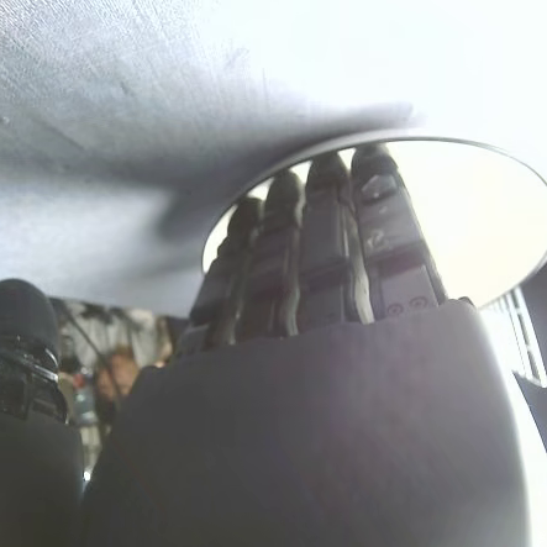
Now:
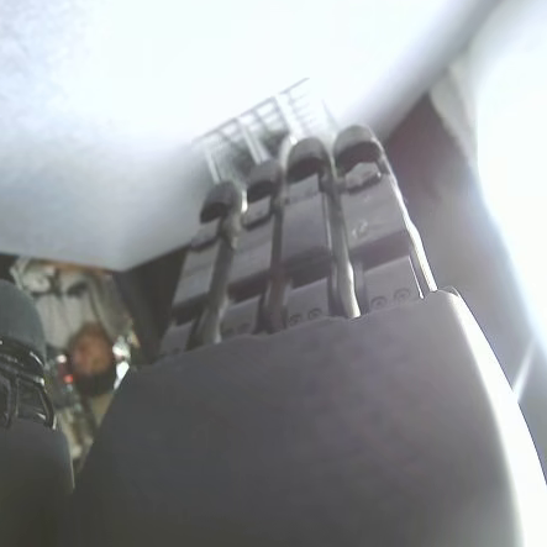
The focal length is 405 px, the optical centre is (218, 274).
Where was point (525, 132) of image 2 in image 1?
out of view
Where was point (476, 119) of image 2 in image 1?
out of view
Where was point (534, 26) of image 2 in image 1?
out of view
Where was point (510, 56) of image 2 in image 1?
out of view
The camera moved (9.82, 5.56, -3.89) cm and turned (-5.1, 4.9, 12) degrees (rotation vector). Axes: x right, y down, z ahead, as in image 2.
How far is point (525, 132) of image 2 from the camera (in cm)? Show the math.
Same point in image 1: out of view, so can't triangulate
Depth ≈ 49.3 cm
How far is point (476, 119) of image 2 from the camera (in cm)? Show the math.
Same point in image 1: out of view, so can't triangulate
Depth ≈ 56.3 cm
